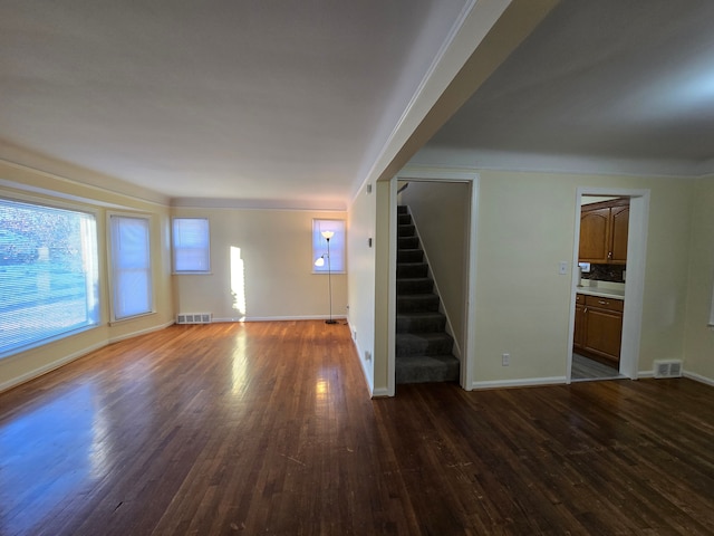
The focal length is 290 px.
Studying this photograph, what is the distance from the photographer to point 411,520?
151 centimetres

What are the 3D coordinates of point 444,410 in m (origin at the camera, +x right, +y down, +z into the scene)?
(0.79, 1.29, 2.59)

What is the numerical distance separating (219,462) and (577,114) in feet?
11.3

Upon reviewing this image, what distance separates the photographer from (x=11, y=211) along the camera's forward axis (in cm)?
304

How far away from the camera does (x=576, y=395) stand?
2.84 metres

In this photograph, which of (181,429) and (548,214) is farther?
(548,214)

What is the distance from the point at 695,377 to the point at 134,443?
5.52 meters

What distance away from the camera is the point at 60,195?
345 centimetres

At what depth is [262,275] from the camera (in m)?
5.72

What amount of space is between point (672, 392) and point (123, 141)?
5.86m

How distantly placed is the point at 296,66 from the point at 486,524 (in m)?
2.59

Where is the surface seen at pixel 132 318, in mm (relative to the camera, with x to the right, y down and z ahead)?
(-3630, 820, 4605)

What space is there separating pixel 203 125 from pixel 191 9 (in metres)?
1.22

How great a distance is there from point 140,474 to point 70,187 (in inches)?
138

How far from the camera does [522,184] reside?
2.92 m

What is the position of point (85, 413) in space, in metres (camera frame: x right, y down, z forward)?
(-2.36, 1.27, 2.48)

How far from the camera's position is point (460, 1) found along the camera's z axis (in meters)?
0.98

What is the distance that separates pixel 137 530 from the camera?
1.46 meters

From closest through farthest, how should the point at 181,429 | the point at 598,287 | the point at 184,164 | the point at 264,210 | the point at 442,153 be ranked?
the point at 181,429
the point at 442,153
the point at 184,164
the point at 598,287
the point at 264,210

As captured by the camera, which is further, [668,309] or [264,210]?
[264,210]

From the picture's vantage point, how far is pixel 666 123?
214cm

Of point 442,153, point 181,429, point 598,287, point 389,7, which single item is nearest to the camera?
point 389,7

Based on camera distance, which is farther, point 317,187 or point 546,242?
point 317,187
